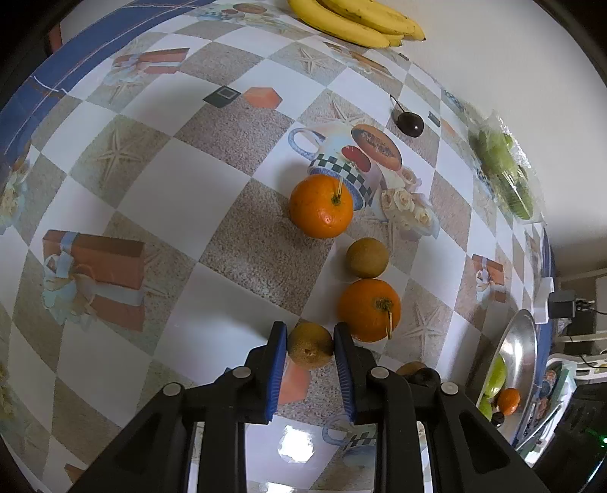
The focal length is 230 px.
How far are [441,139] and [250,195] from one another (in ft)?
0.770

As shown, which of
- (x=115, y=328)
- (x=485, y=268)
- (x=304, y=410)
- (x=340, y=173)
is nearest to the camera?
(x=115, y=328)

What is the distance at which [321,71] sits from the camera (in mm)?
169

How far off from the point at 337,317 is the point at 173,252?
0.343 ft

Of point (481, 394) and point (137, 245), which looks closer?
point (137, 245)

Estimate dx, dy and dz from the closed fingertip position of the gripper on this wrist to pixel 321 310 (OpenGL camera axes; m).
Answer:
(0.008, 0.009, -0.009)

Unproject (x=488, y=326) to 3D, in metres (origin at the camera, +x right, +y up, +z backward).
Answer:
(0.209, -0.069, -0.202)

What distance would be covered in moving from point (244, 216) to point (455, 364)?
221 millimetres

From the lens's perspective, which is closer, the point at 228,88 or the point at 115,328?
the point at 115,328

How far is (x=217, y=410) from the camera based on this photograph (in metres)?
0.056

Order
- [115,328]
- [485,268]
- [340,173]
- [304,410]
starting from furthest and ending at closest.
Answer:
[485,268]
[340,173]
[304,410]
[115,328]

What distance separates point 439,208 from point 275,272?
164 millimetres

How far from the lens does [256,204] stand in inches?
5.29

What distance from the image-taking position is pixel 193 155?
0.124 metres

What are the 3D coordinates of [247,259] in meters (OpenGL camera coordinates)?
(-0.034, 0.004, -0.129)

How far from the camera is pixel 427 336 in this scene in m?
0.166

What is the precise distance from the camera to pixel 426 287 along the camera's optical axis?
17.1 centimetres

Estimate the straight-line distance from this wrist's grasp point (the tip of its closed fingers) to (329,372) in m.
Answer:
0.035

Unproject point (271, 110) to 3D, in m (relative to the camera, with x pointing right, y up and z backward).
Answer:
(-0.027, 0.117, -0.145)

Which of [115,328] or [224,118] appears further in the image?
[224,118]

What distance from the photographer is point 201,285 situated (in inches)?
4.64

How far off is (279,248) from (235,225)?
0.029m

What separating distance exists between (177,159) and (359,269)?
13.3 cm

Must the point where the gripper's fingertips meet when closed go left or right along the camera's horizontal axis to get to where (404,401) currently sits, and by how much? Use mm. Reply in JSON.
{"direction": "right", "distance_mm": 30}

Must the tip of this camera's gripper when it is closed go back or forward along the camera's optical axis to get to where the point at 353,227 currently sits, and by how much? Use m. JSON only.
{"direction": "forward", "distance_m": 0.024}

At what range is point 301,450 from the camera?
119 millimetres

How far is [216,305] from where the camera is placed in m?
0.119
